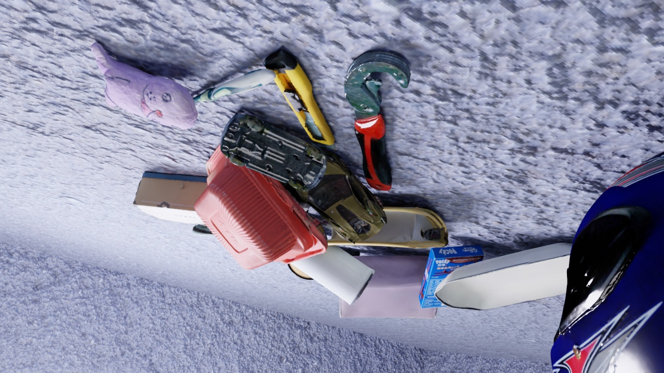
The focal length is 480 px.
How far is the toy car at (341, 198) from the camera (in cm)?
59.6
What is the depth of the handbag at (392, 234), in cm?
73.2
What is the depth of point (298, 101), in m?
0.460
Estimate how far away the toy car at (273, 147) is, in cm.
52.9
